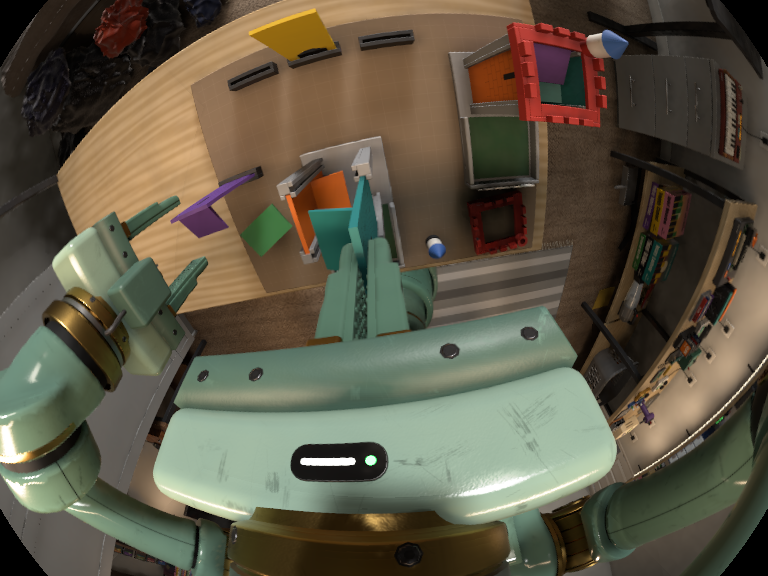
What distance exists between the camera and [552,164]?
105.0 centimetres

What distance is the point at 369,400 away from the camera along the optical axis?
53 millimetres

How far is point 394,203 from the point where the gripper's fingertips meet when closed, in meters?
0.240

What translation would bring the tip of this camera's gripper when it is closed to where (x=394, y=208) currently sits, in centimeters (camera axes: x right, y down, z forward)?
(2.3, -8.7, 19.1)

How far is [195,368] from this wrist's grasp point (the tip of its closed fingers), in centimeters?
10.7

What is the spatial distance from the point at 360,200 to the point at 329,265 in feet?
0.201

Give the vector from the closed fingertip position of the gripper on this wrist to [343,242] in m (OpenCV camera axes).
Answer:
(-0.017, -0.011, 0.017)

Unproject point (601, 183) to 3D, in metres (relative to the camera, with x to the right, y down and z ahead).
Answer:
(1.241, -0.596, 1.083)

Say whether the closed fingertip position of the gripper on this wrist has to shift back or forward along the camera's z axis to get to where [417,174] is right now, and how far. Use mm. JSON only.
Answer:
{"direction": "forward", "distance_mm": 192}

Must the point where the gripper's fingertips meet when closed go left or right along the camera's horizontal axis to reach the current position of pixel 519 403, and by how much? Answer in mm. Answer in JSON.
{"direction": "right", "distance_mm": 36}

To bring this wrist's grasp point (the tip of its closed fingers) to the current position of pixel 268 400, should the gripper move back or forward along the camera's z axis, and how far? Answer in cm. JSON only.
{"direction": "back", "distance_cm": 9.5}

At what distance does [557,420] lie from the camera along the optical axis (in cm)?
3.9

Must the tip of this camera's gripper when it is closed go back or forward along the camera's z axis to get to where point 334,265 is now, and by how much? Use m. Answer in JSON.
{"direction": "forward", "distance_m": 0.035}

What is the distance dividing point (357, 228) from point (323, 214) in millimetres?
59

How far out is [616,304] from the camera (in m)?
1.290

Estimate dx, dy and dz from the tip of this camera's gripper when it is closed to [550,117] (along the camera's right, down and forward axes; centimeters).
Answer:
(14.3, -11.8, 0.2)

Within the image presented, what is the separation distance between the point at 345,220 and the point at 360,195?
0.70 inches

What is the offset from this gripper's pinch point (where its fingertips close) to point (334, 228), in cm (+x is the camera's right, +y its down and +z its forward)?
(-2.2, -1.9, 1.3)

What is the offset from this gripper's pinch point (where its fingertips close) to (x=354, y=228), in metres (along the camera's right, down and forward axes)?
(-0.003, -0.007, -0.038)

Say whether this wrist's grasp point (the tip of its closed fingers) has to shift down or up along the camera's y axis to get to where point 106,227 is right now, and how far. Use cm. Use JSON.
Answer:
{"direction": "up", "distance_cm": 2.0}
